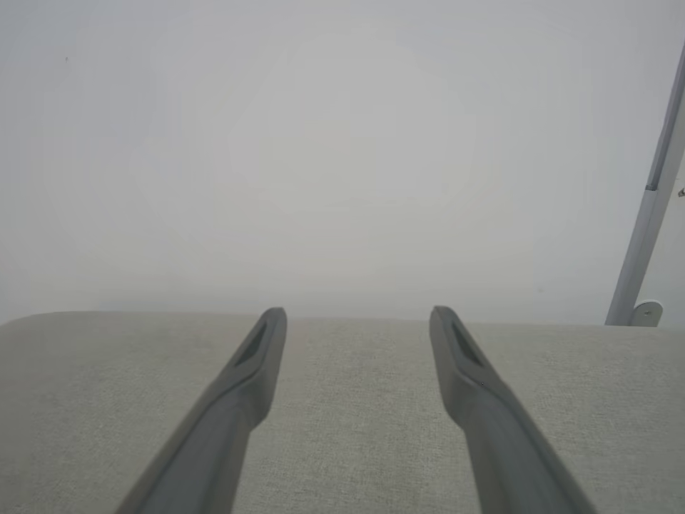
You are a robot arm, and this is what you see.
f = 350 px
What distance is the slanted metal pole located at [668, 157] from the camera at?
44.9 centimeters
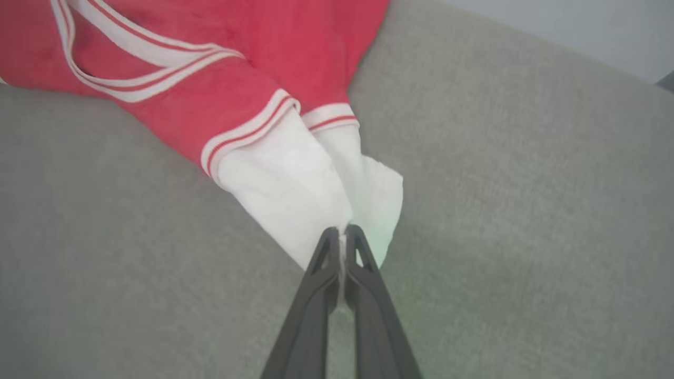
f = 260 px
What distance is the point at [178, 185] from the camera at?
19.2 centimeters
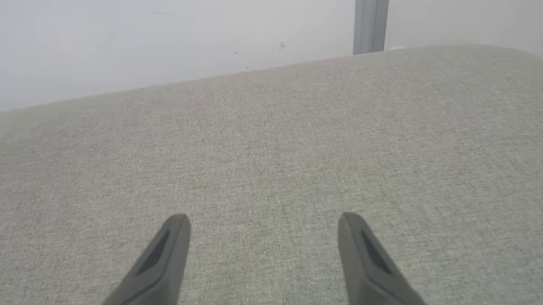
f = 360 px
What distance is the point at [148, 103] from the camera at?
32.0 centimeters
